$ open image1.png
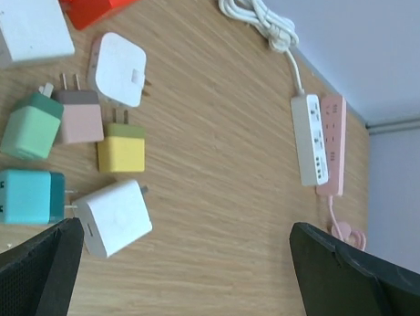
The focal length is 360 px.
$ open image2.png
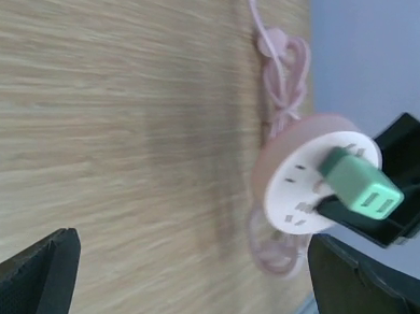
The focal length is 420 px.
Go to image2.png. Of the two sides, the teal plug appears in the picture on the right.
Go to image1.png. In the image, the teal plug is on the left.
